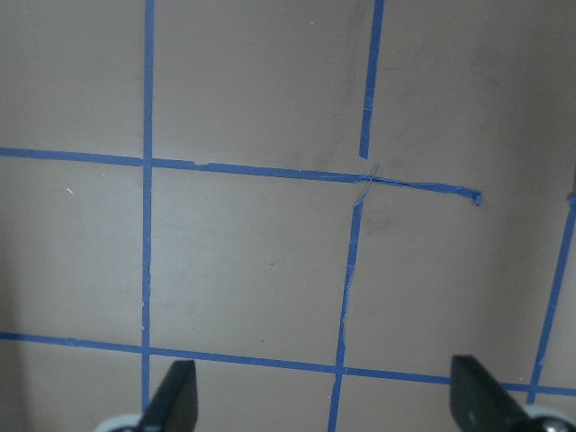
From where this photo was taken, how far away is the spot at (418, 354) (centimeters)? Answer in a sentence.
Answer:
The estimated depth of the spot at (418, 354) from the camera is 50.6 cm.
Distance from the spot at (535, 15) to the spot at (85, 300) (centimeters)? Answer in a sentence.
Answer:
The spot at (85, 300) and the spot at (535, 15) are 59.9 cm apart.
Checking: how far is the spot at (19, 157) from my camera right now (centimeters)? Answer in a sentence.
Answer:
From the viewpoint of this photo, the spot at (19, 157) is 48.6 cm away.
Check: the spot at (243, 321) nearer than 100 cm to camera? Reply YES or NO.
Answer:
YES
